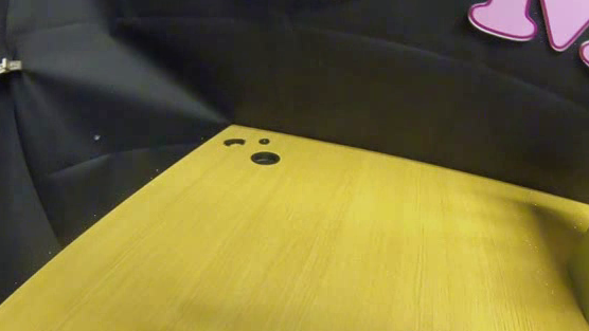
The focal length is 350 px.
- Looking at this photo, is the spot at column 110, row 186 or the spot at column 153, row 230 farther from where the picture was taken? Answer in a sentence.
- Checking the spot at column 110, row 186 against the spot at column 153, row 230, the farther from the camera turns out to be the spot at column 110, row 186.
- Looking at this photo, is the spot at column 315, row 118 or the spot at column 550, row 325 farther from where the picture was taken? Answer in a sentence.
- Checking the spot at column 315, row 118 against the spot at column 550, row 325, the farther from the camera turns out to be the spot at column 315, row 118.
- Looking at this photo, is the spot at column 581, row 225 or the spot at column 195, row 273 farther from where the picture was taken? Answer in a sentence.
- Checking the spot at column 581, row 225 against the spot at column 195, row 273, the farther from the camera turns out to be the spot at column 581, row 225.
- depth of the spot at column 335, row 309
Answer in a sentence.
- The depth of the spot at column 335, row 309 is 316 mm.
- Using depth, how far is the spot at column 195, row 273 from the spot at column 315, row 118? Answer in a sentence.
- The real-world distance between the spot at column 195, row 273 and the spot at column 315, row 118 is approximately 411 mm.
